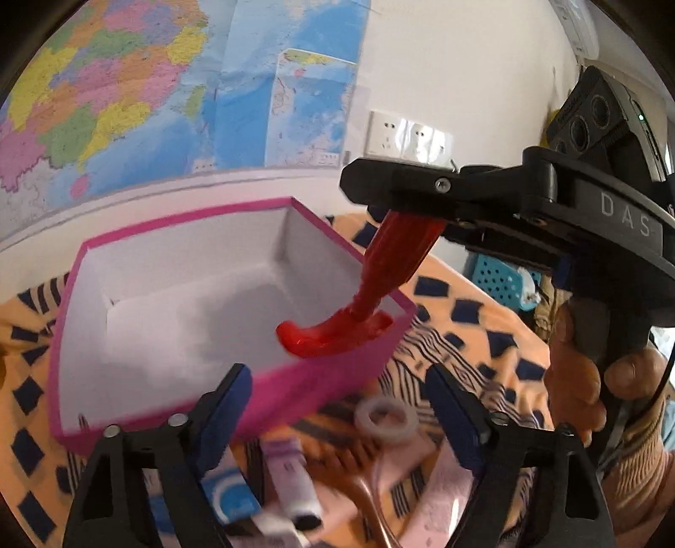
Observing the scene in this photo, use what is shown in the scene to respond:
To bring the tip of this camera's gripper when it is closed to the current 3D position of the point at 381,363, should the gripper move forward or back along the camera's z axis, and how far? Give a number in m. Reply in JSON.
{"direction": "forward", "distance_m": 0.113}

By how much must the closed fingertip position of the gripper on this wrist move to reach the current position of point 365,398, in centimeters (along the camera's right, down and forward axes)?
(2.7, 7.0, 11.8)

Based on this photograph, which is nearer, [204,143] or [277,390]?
[277,390]

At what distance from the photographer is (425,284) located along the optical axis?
16.60 inches

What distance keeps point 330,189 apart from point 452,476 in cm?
43.6

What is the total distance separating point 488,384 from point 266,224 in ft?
1.19

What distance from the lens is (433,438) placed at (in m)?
0.22

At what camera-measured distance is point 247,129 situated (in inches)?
11.04

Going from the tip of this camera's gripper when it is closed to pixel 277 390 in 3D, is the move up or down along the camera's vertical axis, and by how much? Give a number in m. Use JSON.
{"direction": "down", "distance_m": 0.025}

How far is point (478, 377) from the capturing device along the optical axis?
0.29 metres

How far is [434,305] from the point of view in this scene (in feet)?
1.27

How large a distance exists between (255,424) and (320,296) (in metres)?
0.20

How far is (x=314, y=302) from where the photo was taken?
342mm

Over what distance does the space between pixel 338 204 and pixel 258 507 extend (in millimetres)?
448

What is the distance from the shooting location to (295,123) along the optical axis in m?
0.31

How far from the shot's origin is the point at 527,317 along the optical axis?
897 millimetres

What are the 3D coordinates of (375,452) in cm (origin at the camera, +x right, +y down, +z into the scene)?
(3.0, 12.8, 18.4)

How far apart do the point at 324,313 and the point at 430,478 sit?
0.23m

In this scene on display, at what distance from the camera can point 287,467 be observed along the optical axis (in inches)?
6.25

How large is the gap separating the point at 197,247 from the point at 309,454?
0.27 m

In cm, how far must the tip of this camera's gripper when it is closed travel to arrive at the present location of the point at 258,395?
5.6

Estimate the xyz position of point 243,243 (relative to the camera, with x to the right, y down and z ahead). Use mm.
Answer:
(-131, -72, 335)

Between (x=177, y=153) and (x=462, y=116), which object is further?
(x=462, y=116)

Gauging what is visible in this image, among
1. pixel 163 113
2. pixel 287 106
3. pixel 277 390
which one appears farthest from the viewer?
pixel 287 106

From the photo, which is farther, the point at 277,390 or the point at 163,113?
the point at 163,113

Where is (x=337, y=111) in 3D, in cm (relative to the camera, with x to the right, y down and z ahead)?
(-0.2, -28.6, 32.7)

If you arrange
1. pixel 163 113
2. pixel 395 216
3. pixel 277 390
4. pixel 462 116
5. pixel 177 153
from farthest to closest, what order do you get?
1. pixel 462 116
2. pixel 177 153
3. pixel 163 113
4. pixel 277 390
5. pixel 395 216
